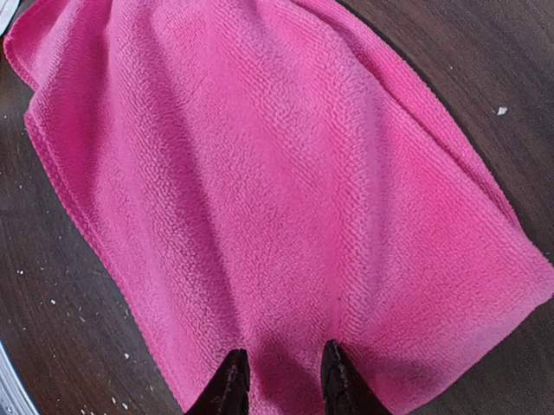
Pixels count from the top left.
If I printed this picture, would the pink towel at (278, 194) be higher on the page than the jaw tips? Yes
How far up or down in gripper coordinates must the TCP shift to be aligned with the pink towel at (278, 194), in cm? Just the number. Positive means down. -5.1
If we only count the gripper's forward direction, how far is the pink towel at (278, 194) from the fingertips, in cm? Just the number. 2.9
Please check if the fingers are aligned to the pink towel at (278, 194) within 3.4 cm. No
